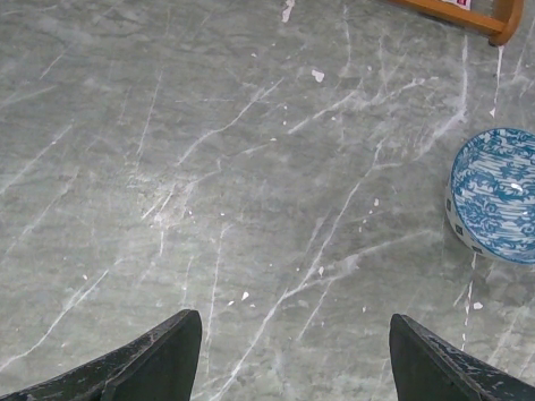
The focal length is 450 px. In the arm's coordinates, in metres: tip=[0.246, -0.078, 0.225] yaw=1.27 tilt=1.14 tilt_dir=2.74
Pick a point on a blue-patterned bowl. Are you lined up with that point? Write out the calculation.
Blue-patterned bowl: pixel (511, 192)
Where the gripper would land if it went straight down: (248, 358)
Offset right in the image ≈ 0.235 m
Offset up in the image ≈ 0.153 m
Image right, in the arm's axes = (cos(yaw), sin(yaw)) = (cos(1.27), sin(1.27)) = (0.296, 0.955)
Image up, in the arm's axes = (-sin(yaw), cos(yaw)) = (-0.955, 0.296)
Move = offset right × image right + offset up × image up = 0.235 × (0.296, 0.955) + 0.153 × (-0.955, 0.296) = (-0.077, 0.270) m
New position = tip + move = (0.246, -0.078) + (-0.077, 0.270) = (0.169, 0.192) m
Distance to move = √((-0.077)² + 0.270²) = 0.281 m
Lined up (within 0.02 m)? 0.281 ≥ 0.02, so no
